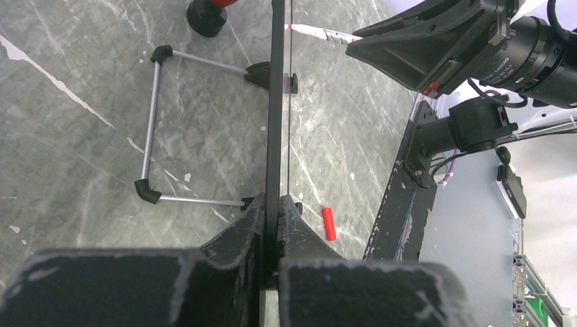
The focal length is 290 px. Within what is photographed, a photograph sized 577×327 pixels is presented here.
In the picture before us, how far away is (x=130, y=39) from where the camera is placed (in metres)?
0.28

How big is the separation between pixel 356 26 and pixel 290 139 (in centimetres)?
29.2

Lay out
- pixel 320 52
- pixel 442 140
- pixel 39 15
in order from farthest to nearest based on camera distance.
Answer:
pixel 442 140
pixel 320 52
pixel 39 15

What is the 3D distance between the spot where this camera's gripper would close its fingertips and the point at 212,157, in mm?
170

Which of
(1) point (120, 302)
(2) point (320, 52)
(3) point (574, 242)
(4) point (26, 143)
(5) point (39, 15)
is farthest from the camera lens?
(3) point (574, 242)

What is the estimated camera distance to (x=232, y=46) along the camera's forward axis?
1.137 feet

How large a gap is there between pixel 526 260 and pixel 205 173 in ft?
2.80

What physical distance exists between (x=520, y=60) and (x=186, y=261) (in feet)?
0.97

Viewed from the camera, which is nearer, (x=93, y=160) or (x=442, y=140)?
(x=93, y=160)

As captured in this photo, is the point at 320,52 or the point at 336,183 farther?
the point at 320,52

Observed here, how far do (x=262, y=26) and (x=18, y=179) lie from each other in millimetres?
305

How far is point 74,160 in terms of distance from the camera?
0.23 m

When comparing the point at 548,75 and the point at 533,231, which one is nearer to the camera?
the point at 548,75

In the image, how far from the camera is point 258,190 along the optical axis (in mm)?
325

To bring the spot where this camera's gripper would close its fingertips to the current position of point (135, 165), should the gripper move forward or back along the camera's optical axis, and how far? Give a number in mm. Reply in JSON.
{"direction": "forward", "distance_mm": 106}

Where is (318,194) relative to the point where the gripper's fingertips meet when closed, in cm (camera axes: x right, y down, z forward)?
(4.5, 2.0, 23.1)

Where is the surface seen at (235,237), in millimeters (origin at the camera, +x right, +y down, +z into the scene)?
(-16, 22, 89)

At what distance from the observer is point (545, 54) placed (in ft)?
0.75

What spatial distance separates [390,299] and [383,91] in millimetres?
548

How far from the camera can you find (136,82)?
271 millimetres

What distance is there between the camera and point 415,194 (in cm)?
51.8

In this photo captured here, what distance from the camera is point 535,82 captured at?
243mm

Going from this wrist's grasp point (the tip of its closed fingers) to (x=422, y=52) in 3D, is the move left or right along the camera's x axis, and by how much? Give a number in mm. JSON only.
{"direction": "right", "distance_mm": 125}

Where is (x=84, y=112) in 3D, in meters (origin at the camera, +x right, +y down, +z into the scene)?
(-0.168, -0.043, 0.240)

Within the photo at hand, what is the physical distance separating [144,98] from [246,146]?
11.2 cm

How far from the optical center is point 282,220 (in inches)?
4.15

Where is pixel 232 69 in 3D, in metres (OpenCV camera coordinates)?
(-0.064, -0.110, 0.337)
